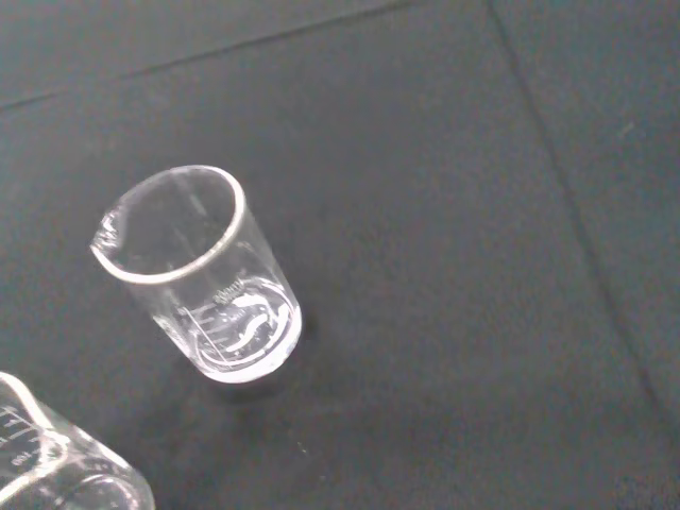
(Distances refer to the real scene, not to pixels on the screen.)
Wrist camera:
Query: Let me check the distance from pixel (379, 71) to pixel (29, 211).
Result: 27.3 cm.
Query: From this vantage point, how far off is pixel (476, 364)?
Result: 31.1 cm.
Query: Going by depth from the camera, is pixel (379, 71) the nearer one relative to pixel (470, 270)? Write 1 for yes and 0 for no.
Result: 0
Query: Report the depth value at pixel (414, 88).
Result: 45.5 cm.
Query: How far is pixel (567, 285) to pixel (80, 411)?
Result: 26.3 cm.
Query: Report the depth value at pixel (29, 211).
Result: 47.2 cm.
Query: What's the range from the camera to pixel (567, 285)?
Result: 32.6 cm.
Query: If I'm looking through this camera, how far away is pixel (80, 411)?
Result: 35.0 cm.
